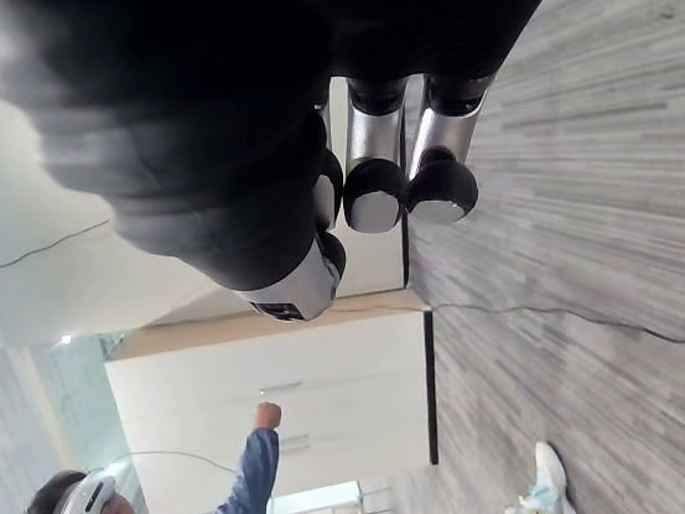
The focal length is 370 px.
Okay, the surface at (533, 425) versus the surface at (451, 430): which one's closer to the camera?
The surface at (533, 425).
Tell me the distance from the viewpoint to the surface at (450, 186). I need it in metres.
0.12m.
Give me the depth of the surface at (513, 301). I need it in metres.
1.33m.
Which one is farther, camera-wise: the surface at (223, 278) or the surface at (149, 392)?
The surface at (149, 392).
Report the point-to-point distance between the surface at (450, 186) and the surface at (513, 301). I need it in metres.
1.34m.
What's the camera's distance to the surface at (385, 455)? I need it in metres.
2.04m.
